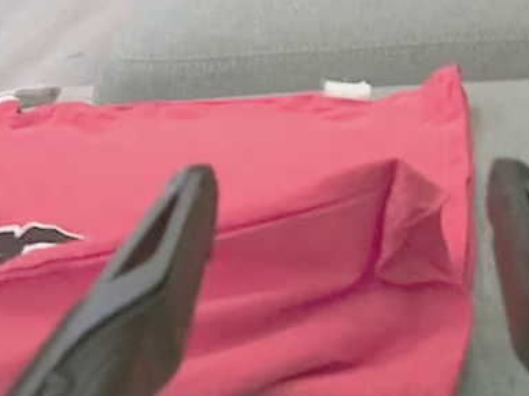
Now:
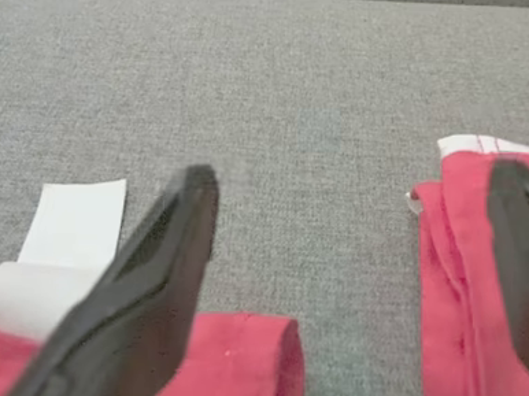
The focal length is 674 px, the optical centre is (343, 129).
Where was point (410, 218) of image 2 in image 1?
out of view
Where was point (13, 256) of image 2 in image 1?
hidden
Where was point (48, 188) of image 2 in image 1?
hidden
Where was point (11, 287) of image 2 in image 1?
hidden
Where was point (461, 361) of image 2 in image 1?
out of view
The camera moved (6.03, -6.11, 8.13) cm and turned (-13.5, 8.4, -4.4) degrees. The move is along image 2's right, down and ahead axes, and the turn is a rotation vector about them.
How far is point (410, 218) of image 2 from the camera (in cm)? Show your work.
Same point in image 1: out of view, so can't triangulate
Depth by eye ≈ 20.8 cm
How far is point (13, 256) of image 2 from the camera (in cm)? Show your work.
Same point in image 1: hidden, so can't triangulate
Depth by eye ≈ 18.6 cm
